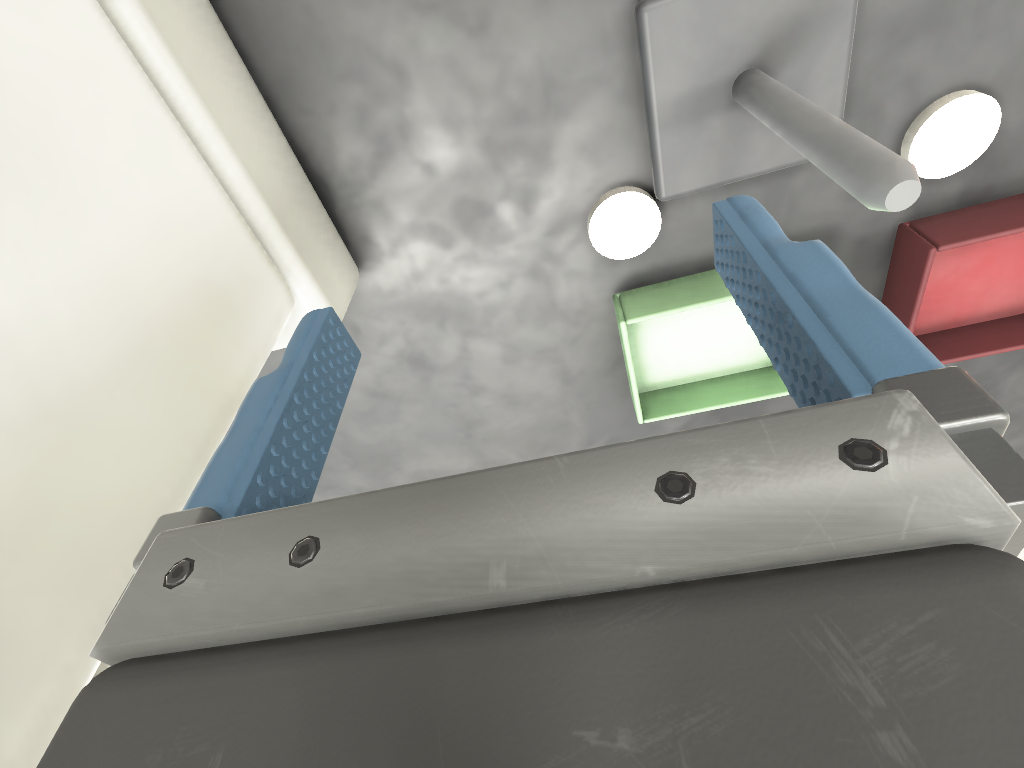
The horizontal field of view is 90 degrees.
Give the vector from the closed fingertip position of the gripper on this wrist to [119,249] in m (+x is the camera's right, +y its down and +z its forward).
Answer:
(-0.136, -0.017, 0.025)

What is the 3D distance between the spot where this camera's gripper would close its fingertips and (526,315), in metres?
0.218

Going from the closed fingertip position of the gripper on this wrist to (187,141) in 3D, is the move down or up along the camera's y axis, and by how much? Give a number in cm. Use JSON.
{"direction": "up", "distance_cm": 7.5}

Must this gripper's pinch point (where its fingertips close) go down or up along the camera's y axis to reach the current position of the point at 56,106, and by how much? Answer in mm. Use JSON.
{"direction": "up", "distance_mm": 60}

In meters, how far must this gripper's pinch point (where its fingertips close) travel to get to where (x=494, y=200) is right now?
0.181

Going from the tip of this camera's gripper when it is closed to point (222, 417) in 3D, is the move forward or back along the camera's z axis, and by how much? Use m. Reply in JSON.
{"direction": "forward", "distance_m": 0.056}

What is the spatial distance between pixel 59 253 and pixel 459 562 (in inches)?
6.77

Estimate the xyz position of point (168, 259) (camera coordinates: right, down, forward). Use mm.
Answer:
(-131, -47, 197)

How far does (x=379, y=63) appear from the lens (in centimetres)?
26.4

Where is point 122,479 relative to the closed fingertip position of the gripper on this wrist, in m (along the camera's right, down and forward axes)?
(-0.123, 0.058, 0.008)

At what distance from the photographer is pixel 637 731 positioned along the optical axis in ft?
0.147

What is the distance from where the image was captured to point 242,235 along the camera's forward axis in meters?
0.243

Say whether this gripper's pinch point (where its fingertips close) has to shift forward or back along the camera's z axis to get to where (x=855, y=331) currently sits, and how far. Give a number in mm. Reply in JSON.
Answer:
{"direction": "back", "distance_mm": 64}

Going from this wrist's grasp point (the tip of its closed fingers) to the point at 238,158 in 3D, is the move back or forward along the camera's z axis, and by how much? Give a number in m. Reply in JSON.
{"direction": "forward", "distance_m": 0.085}

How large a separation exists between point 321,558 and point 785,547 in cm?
5.7

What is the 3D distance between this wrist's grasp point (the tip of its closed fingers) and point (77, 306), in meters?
0.135

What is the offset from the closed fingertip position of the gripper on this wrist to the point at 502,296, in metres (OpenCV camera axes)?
(-0.008, -0.032, 0.206)

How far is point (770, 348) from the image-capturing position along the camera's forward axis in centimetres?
11.2

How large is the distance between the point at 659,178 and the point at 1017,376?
0.357 m

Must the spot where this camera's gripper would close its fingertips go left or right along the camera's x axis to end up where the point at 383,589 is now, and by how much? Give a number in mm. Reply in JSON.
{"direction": "left", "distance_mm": 17}
